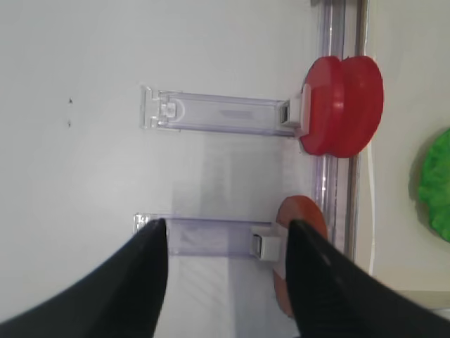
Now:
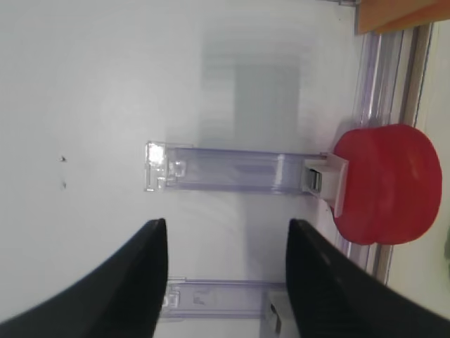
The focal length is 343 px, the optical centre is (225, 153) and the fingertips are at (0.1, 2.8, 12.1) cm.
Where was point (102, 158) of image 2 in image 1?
[103, 100]
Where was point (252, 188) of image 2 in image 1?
[234, 129]
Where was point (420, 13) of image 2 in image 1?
out of view
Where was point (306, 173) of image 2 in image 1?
[279, 113]
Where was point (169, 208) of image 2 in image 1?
[161, 147]
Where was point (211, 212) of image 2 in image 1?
[198, 150]
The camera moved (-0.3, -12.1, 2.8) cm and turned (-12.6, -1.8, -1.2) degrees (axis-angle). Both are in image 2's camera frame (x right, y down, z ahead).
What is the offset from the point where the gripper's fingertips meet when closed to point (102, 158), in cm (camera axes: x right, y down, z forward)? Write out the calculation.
In image 1: (103, 100)
Lens distortion: small
With the camera's turn undone = (103, 100) rotated by (12.6, 1.8, 1.2) degrees = (110, 17)
Disparity in y = 17 - 158 = -141 px
Pixels from centre = 17 - 153 = -136 px
Depth = (focal length × move down - pixels from centre × move ahead) / disparity = (343 × (-12.1) - (-136) × 2.8) / (-141) = (-4150.3 - (-380.8)) / (-141) = -3769.5 / (-141) = 26.7 cm
Right of the camera = (x - centre x) × depth / focal length = (102 - 225) × 26.7 / 343 = -9.6 cm
Down from the camera = (y - centre y) × depth / focal length = (158 - 153) × 26.7 / 343 = 0.4 cm
Offset = (right, down, depth) - fingertips = (-9.6, 0.4, 26.7) - (0.1, 2.8, 12.1) = (-9.7, -2.4, 14.6) cm
Between the fingers? no
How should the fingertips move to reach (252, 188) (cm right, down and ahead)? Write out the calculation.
In image 1: (234, 129)
Lens distortion: small
With the camera's turn undone = (234, 129) rotated by (12.6, 1.8, 1.2) degrees = (247, 51)
Disparity in y = 51 - 188 = -137 px
Pixels from centre = 51 - 153 = -102 px
Depth = (focal length × move down - pixels from centre × move ahead) / disparity = (343 × (-12.1) - (-102) × 2.8) / (-137) = (-4150.3 - (-285.6)) / (-137) = -3864.7 / (-137) = 28.2 cm
Right of the camera = (x - centre x) × depth / focal length = (252 - 225) × 28.2 / 343 = 2.2 cm
Down from the camera = (y - centre y) × depth / focal length = (188 - 153) × 28.2 / 343 = 2.9 cm
Offset = (right, down, depth) - fingertips = (2.2, 2.9, 28.2) - (0.1, 2.8, 12.1) = (2.1, 0.1, 16.1) cm
Between the fingers? no
